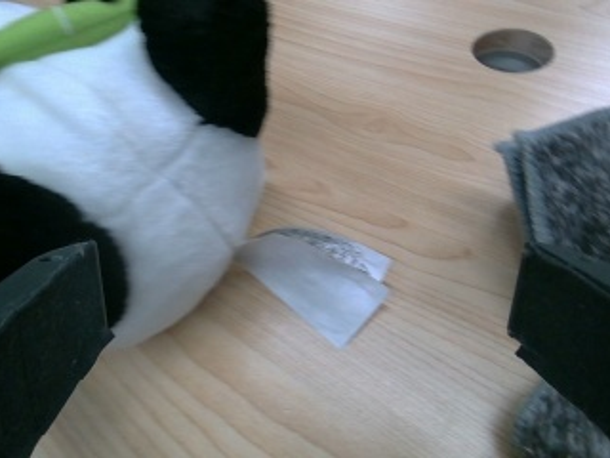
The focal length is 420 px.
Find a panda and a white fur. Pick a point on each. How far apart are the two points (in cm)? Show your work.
Panda: at (88, 144), depth ≈ 13.3 cm
White fur: at (77, 119), depth ≈ 13.4 cm
Gap across the image ≈ 0.9 cm
Depth gap = 13.4 − 13.3 = 0.1 cm
Total distance = √(gap across the image² + depth gap²) = √(0.9² + 0.1²) = 0.9 cm
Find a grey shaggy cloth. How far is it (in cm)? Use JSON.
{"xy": [591, 166], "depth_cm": 16.1}
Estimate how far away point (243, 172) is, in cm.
17.2
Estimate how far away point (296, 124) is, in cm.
26.4
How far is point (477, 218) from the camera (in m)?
0.21
